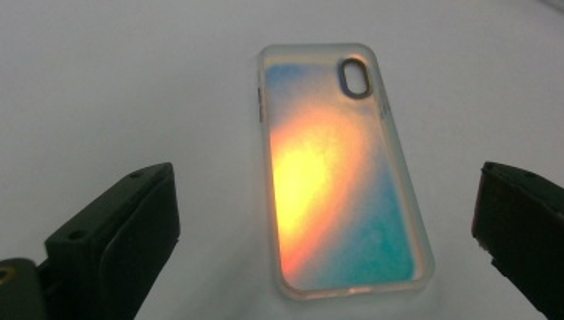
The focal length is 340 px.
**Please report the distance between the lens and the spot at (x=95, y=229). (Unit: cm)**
It's 6.2 centimeters away.

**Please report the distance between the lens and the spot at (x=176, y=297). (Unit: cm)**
It's 14.8 centimeters away.

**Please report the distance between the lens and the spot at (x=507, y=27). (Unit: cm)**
It's 25.5 centimeters away.

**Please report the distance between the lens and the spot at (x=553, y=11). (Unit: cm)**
It's 26.9 centimeters away.

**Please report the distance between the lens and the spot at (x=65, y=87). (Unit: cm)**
It's 19.4 centimeters away.

